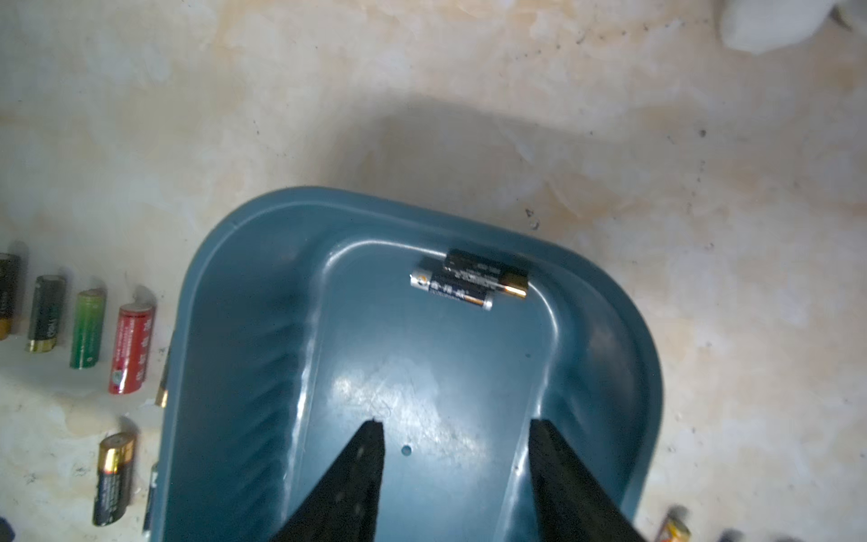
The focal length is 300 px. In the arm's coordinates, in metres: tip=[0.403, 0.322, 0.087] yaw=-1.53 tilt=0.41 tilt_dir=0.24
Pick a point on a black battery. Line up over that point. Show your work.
Black battery: pixel (477, 269)
Going straight down, the gripper lands at: (453, 359)
Offset right in the picture ≈ 0.011 m
Offset up in the picture ≈ 0.046 m
Picture right, in the arm's axes = (cos(yaw), sin(yaw)) = (cos(-1.53), sin(-1.53)) = (0.041, -0.999)
Picture up, in the arm's axes = (-sin(yaw), cos(yaw)) = (0.999, 0.041)
Move = offset right * picture right + offset up * picture up = 0.011 * (0.041, -0.999) + 0.046 * (0.999, 0.041) = (0.046, -0.009) m
New position = tip + move = (0.403, 0.322) + (0.046, -0.009) = (0.449, 0.313) m
Distance to move = sqrt(0.046^2 + (-0.009)^2) = 0.047 m
Already lined up (within 0.02 m)? 0.047 >= 0.02, so no
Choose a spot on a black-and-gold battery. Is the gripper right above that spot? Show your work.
Black-and-gold battery: pixel (118, 445)
Going straight down, the gripper lands at: (453, 359)
Offset right in the picture ≈ -0.201 m
Offset up in the picture ≈ -0.057 m
Picture right, in the arm's axes = (cos(yaw), sin(yaw)) = (cos(-1.53), sin(-1.53)) = (0.041, -0.999)
Picture up, in the arm's axes = (-sin(yaw), cos(yaw)) = (0.999, 0.041)
Move = offset right * picture right + offset up * picture up = -0.201 * (0.041, -0.999) + (-0.057) * (0.999, 0.041) = (-0.065, 0.198) m
New position = tip + move = (0.403, 0.322) + (-0.065, 0.198) = (0.338, 0.520) m
Distance to move = sqrt((-0.065)^2 + 0.198^2) = 0.208 m
Lined up (within 0.02 m)? 0.208 >= 0.02, so no
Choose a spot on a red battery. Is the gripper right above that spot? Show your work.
Red battery: pixel (137, 313)
Going straight down, the gripper lands at: (453, 359)
Offset right in the picture ≈ -0.179 m
Offset up in the picture ≈ 0.020 m
Picture right, in the arm's axes = (cos(yaw), sin(yaw)) = (cos(-1.53), sin(-1.53)) = (0.041, -0.999)
Picture up, in the arm's axes = (-sin(yaw), cos(yaw)) = (0.999, 0.041)
Move = offset right * picture right + offset up * picture up = -0.179 * (0.041, -0.999) + 0.020 * (0.999, 0.041) = (0.013, 0.180) m
New position = tip + move = (0.403, 0.322) + (0.013, 0.180) = (0.416, 0.502) m
Distance to move = sqrt(0.013^2 + 0.180^2) = 0.180 m
Lined up (within 0.02 m)? 0.180 >= 0.02, so no
